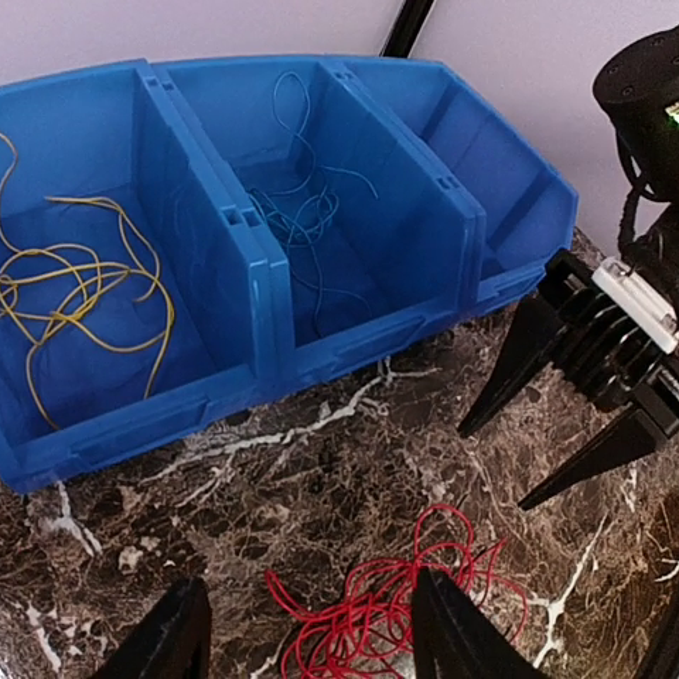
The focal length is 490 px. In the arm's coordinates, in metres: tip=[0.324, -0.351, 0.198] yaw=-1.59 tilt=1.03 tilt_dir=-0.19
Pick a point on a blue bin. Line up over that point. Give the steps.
Blue bin: at (94, 130)
Spot straight below the gripper: (221, 615)
Gap right in the picture: about -0.129 m
Gap up in the picture: about 0.293 m
Picture right, in the arm's axes = (cos(yaw), sin(yaw)) = (cos(-1.59), sin(-1.59)) = (-0.019, -1.000)
Picture up, in the arm's axes = (-sin(yaw), cos(yaw)) = (1.000, -0.019)
Move = gap right * picture right + gap up * picture up = -0.129 * (-0.019, -1.000) + 0.293 * (1.000, -0.019) = (0.295, 0.123) m
Goal = tip + move = (0.324, -0.351) + (0.295, 0.123) = (0.619, -0.228) m
Distance to move = sqrt(0.295^2 + 0.123^2) = 0.320 m
Already lined up (within 0.02 m)? 0.320 >= 0.02, so no
